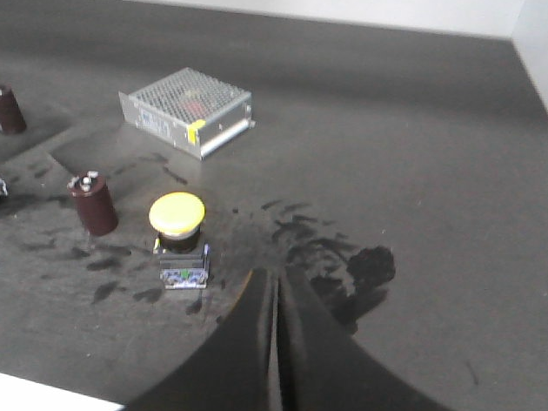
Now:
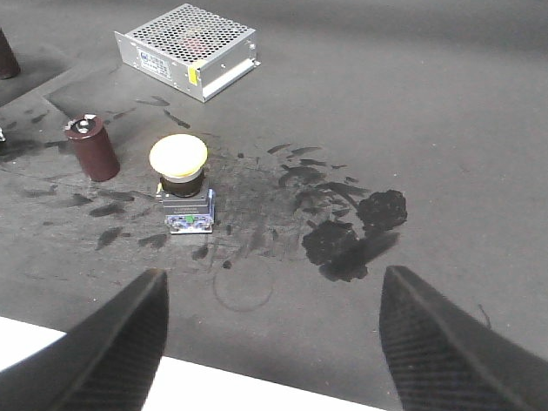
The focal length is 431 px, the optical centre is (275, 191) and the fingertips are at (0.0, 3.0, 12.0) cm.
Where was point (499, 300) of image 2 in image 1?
[486, 357]
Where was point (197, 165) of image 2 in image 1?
[194, 222]
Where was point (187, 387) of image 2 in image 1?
out of view
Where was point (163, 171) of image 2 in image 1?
[161, 229]
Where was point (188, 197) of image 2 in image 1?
[184, 252]
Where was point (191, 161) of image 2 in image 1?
[188, 219]
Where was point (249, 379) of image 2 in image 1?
out of view
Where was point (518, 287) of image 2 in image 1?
[504, 344]
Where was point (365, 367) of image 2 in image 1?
out of view
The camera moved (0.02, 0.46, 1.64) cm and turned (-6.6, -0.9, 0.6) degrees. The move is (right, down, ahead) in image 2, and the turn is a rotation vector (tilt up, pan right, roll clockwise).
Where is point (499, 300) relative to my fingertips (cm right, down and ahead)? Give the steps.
In image 1: (486, 357)
Lens distortion: small
Corrected for the turn = (486, 357) rotated by (6.6, 0.9, -0.6) degrees = (488, 301)
Disparity in x = 488 - 499 = -11 px
Pixels from centre = 488 - 275 = 213 px
Depth = (focal length * move right - pixels from centre * move ahead) / disparity = (431 * 0.02 - 213 * 1.64) / (-11) = (8.62 - 349.32) / (-11) = -340.7 / (-11) = 31.0 cm
Right of the camera ≈ 16.0 cm
Down from the camera ≈ 7.8 cm
Offset = (right, down, depth) - fingertips = (16.0, 7.8, 31.0) - (0.0, 3.0, 12.0) = (16.0, 4.8, 19.0) cm
Between the fingers? no
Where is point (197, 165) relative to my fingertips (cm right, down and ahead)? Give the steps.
In image 1: (194, 222)
Lens distortion: small
Corrected for the turn = (194, 222) rotated by (6.6, 0.9, -0.6) degrees = (201, 173)
Disparity in y = 173 - 165 = 8 px, too small to triangulate
Estimated depth ≈ 29.0 cm
Right of the camera = (x - centre x) * depth / focal length = (197 - 275) * 29.0 / 431 = -5.2 cm
Down from the camera = (y - centre y) * depth / focal length = (165 - 191) * 29.0 / 431 = -1.7 cm
Offset = (right, down, depth) - fingertips = (-5.2, -1.7, 29.0) - (0.0, 3.0, 12.0) = (-5.2, -4.7, 17.0) cm
Between the fingers? no
